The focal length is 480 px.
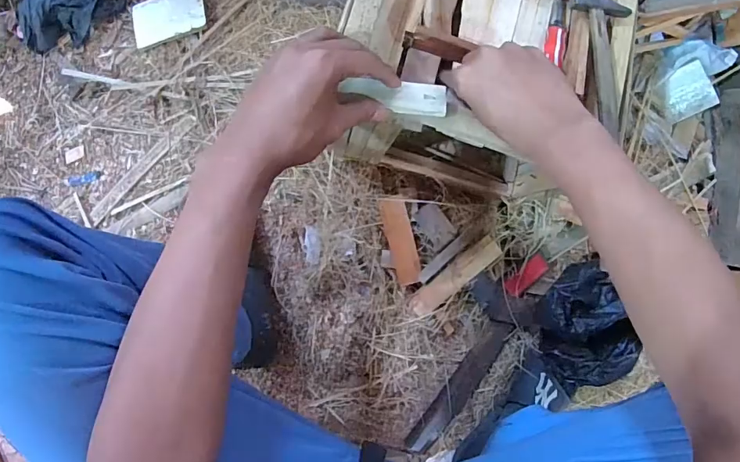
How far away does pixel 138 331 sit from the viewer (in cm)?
26.9

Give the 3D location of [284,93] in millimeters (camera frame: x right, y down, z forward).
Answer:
(-59, -95, 320)

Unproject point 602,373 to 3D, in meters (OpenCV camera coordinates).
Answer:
(0.333, 0.200, 0.611)

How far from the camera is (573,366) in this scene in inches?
25.56

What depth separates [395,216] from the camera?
0.659m

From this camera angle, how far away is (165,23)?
673 millimetres

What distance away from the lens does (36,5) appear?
56.9 cm

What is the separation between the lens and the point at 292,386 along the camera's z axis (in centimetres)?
67.5

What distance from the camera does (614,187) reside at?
0.957 feet

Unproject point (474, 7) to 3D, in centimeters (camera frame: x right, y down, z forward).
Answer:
(10.4, -23.4, 45.2)

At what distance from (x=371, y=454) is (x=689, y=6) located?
653 millimetres

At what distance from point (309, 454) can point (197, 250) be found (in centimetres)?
20.7

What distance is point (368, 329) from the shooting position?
0.682 meters

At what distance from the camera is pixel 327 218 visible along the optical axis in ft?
2.210
